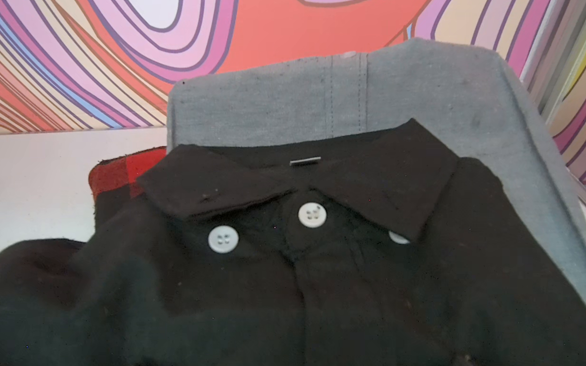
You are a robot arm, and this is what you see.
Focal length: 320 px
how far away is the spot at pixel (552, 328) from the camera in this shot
It's 3.7 in away.

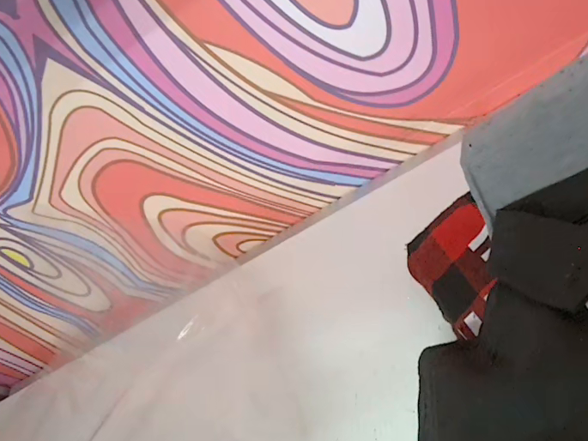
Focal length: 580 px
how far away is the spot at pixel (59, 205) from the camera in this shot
It's 28.2 in away.

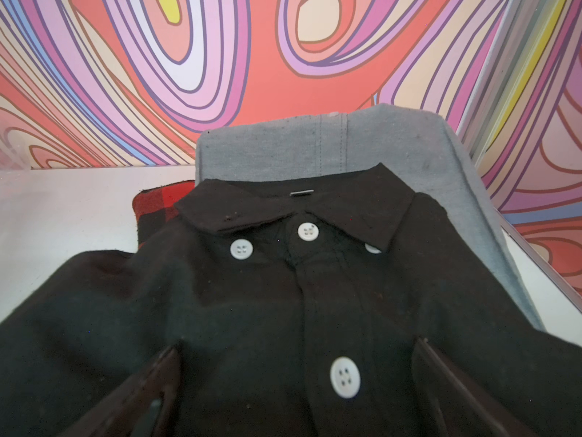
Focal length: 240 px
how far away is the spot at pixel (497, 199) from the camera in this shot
It's 15.1 in away.

